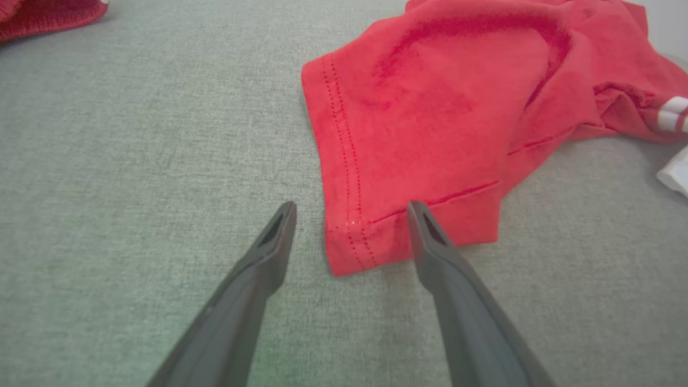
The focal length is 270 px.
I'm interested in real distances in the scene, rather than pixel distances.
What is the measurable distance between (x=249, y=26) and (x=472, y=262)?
0.228m

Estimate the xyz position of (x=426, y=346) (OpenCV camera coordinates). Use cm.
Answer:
(3.2, 6.0, 10.2)

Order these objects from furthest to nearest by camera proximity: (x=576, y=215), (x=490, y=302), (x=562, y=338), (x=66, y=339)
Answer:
(x=576, y=215), (x=562, y=338), (x=66, y=339), (x=490, y=302)

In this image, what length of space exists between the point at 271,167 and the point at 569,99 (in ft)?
0.573

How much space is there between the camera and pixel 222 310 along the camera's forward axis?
0.219 ft

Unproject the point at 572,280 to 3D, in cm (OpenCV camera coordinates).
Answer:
(11.0, 4.2, 12.4)

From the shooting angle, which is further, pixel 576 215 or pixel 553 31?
pixel 553 31

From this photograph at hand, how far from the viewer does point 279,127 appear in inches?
5.90

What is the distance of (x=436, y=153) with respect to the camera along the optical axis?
130mm

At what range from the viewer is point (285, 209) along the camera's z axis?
104 millimetres

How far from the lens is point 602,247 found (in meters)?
0.135

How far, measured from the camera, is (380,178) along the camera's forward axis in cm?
12.9

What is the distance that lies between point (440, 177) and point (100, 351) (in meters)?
0.147

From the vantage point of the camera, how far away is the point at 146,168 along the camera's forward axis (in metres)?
0.127

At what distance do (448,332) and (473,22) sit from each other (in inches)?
6.93

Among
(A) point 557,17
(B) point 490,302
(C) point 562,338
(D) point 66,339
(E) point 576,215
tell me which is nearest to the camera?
(B) point 490,302

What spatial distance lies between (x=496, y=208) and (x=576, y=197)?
0.071 meters

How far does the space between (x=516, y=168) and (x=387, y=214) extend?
0.275 feet

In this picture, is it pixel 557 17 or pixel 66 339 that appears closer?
pixel 66 339

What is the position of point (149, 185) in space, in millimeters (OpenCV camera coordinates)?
(-89, -4, 123)

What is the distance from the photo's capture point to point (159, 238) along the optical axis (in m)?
0.111

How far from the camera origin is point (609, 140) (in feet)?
0.595

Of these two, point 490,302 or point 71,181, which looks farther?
point 71,181
